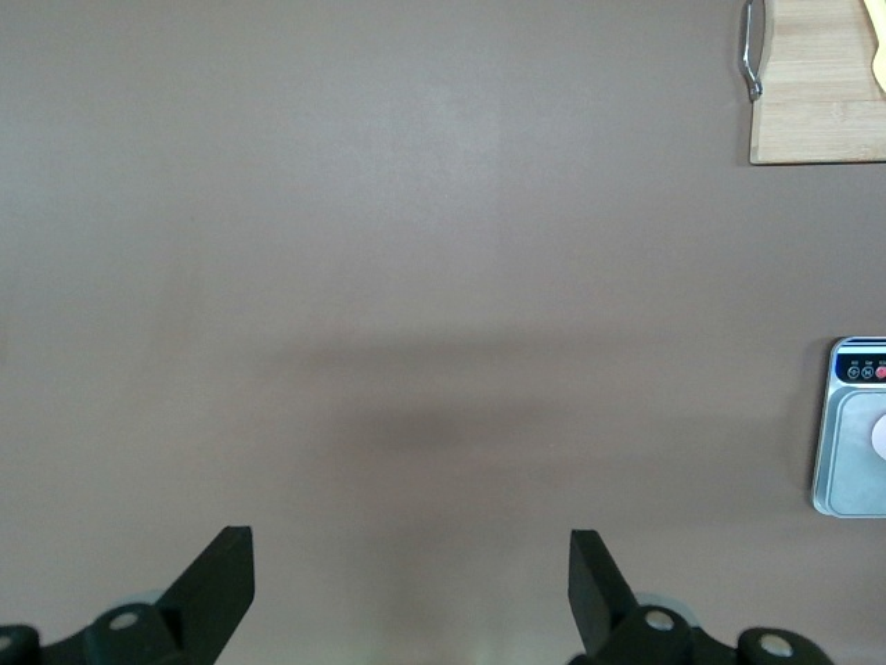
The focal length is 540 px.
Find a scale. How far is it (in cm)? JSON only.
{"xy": [850, 464], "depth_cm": 56.6}
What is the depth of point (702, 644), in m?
0.10
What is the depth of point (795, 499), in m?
0.61
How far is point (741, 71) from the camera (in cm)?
51.7
